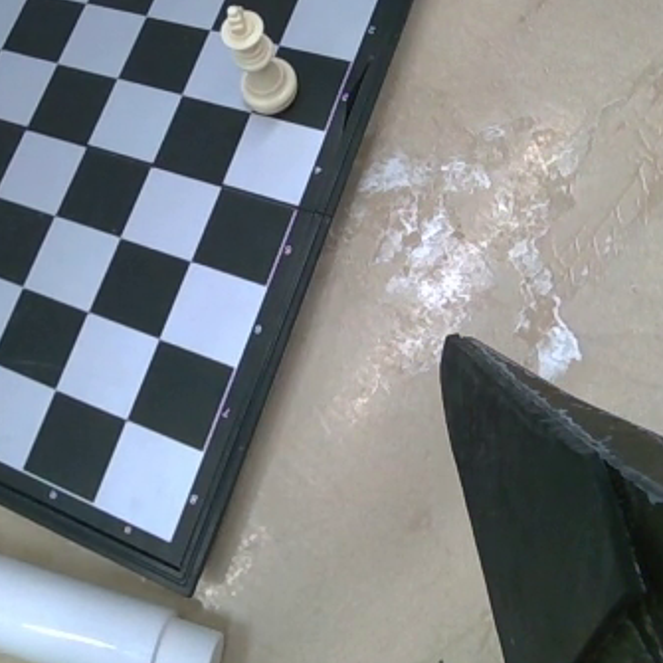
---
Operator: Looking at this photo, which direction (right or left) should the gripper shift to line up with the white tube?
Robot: left
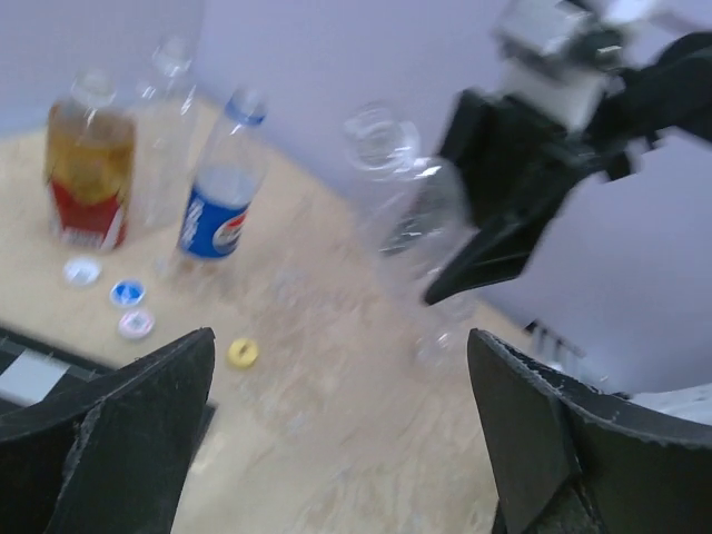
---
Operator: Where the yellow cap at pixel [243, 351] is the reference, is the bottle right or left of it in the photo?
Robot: left
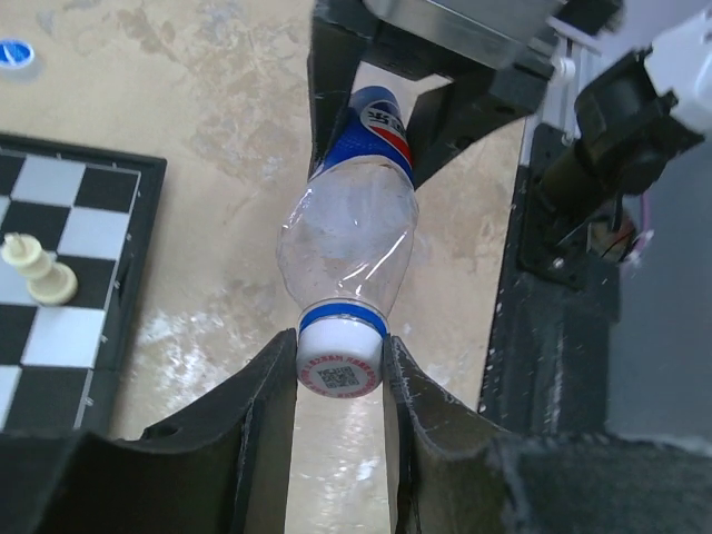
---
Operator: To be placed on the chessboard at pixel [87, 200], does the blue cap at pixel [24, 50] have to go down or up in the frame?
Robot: down
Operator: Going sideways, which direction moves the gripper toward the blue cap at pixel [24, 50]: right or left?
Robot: left
